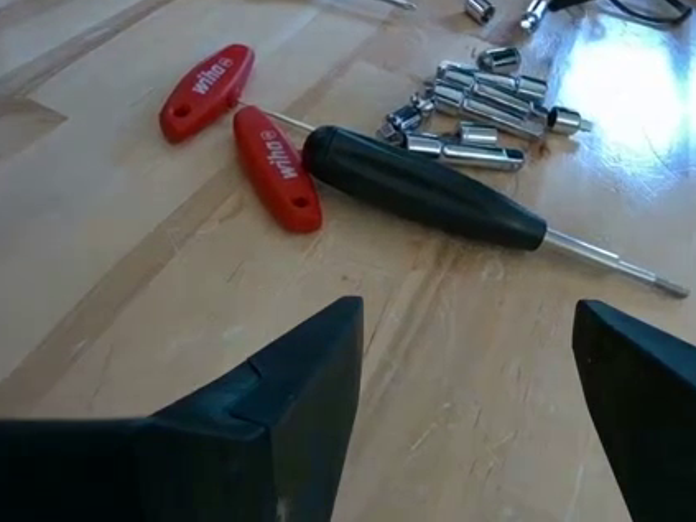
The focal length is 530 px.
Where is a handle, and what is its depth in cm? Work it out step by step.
Pixel: (273, 167)
Edges: (252, 184), (299, 158)
Span in pixels = sqrt((299 - 252)**2 + (184 - 158)**2) = 54 px
Physical span ~ 2.5 cm
Depth = focal length * physical span / span in pixels = 530 * 2.5 / 54 = 24.5 cm
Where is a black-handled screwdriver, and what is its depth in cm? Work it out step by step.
Pixel: (382, 175)
Edges: (303, 146), (688, 290)
Span in pixels = sqrt((688 - 303)**2 + (290 - 146)**2) = 411 px
Physical span ~ 20.4 cm
Depth = focal length * physical span / span in pixels = 530 * 20.4 / 411 = 26.3 cm
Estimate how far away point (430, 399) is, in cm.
20.4
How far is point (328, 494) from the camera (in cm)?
8.3
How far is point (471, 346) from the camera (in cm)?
22.3
